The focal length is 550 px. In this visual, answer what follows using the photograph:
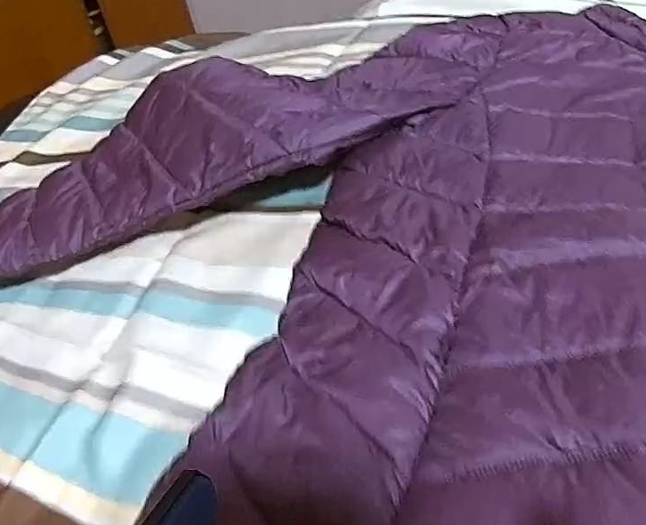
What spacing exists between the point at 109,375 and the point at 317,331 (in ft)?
0.44

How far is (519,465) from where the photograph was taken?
0.17m

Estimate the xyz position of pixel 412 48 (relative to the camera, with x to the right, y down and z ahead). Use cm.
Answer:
(6.4, -17.2, 41.3)

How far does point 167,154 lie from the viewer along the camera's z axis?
0.38 meters

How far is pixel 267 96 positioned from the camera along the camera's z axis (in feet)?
1.19

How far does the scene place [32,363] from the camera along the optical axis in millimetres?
322

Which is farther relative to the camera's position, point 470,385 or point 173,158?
point 173,158

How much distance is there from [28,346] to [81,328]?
4.7 centimetres

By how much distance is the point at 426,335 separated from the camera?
22.6 cm

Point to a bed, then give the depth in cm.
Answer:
[28,351], 33.2 cm

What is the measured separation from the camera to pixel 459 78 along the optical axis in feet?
1.22

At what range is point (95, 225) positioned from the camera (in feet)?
1.22

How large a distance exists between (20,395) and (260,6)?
151.0cm

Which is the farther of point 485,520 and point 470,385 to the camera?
point 470,385

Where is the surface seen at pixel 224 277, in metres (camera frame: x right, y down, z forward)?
(-0.059, 0.008, 0.323)

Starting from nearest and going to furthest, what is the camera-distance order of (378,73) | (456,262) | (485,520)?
(485,520)
(456,262)
(378,73)

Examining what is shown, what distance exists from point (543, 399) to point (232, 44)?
526 millimetres

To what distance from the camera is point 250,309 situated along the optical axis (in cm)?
29.8
